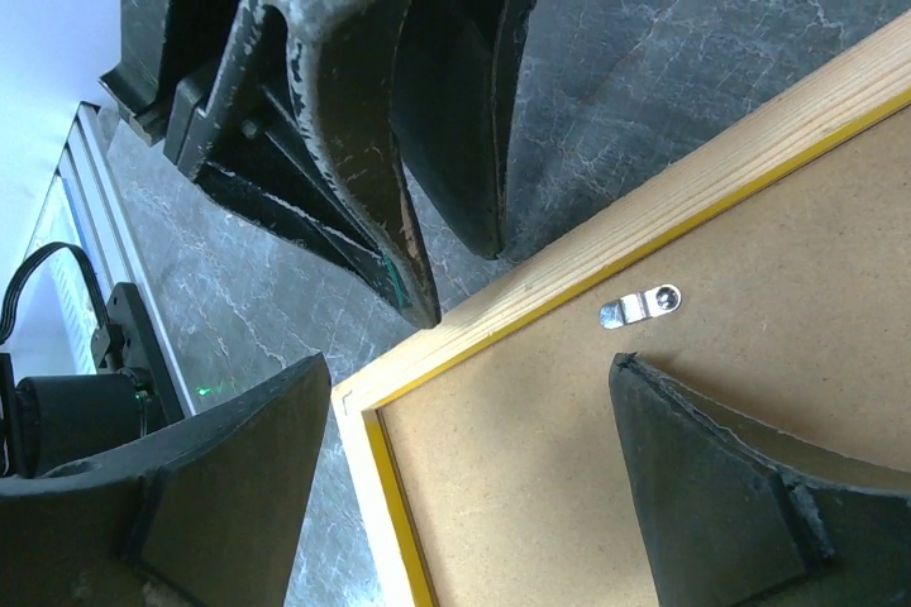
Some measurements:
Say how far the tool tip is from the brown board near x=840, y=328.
0.09 meters

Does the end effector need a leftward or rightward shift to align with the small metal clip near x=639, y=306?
right

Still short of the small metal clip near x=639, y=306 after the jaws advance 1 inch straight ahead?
no

